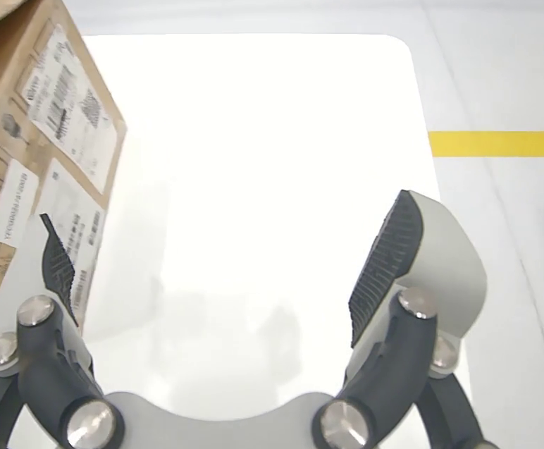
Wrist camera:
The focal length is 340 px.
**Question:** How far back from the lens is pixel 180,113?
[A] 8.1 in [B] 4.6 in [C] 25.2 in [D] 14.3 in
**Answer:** [D]

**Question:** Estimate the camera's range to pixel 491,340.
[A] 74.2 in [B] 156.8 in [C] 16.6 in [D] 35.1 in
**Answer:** [D]

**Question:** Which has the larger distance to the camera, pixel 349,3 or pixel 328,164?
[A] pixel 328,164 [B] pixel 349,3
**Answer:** [B]

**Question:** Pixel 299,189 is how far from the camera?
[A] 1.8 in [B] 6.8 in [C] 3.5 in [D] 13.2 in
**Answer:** [D]

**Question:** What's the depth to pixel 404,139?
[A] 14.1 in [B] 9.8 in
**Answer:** [A]

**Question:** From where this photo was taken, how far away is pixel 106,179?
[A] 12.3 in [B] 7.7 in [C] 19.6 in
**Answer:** [A]

